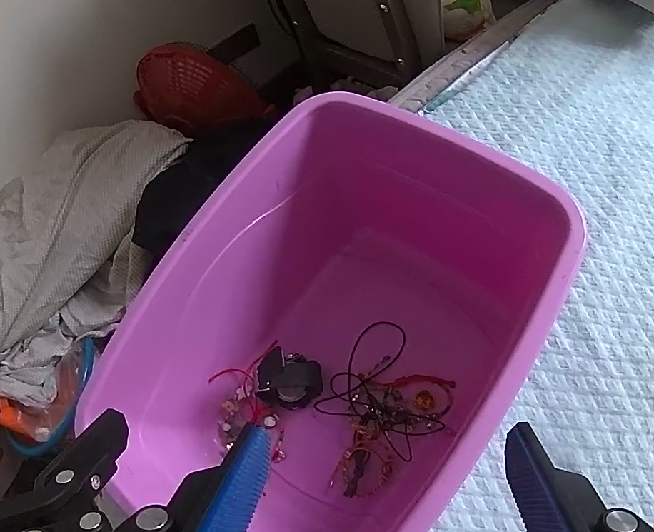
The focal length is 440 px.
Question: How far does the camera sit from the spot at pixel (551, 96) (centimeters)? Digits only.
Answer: 52.1

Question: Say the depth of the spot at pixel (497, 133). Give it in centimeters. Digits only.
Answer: 51.2

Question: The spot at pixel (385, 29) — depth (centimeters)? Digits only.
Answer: 65.1

